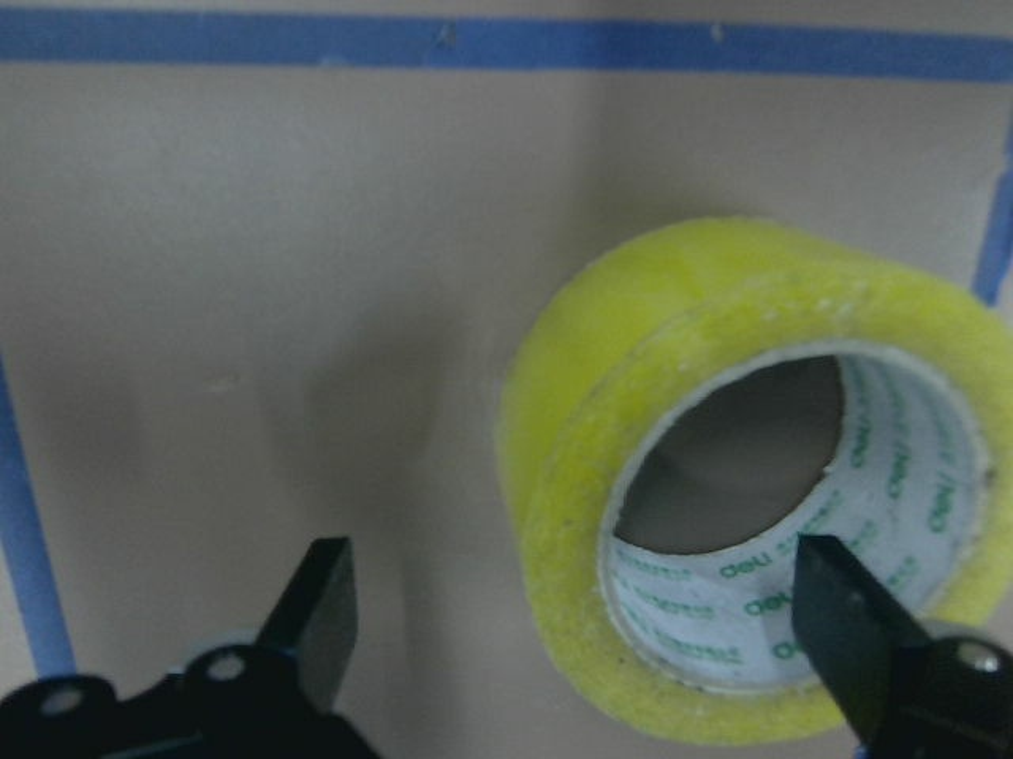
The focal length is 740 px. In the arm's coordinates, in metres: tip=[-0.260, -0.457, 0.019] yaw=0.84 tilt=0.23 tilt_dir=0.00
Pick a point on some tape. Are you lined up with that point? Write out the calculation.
Tape: at (673, 639)
Where the gripper would land: (572, 556)
Gap right in the picture ~ 0.022 m
Gap up in the picture ~ -0.022 m
Picture right, in the arm's axes = (cos(yaw), sin(yaw)) = (cos(0.84), sin(0.84)) = (0.667, 0.745)
Picture up, in the arm's axes = (-sin(yaw), cos(yaw)) = (-0.745, 0.667)
Move = gap right * picture right + gap up * picture up = 0.022 * (0.667, 0.745) + (-0.022) * (-0.745, 0.667) = (0.031, 0.002) m
New position = tip + move = (-0.260, -0.457) + (0.031, 0.002) = (-0.229, -0.455) m
Length of the move = sqrt(0.031**2 + 0.002**2) = 0.031 m
Lined up (within 0.02 m)? 0.031 >= 0.02, so no
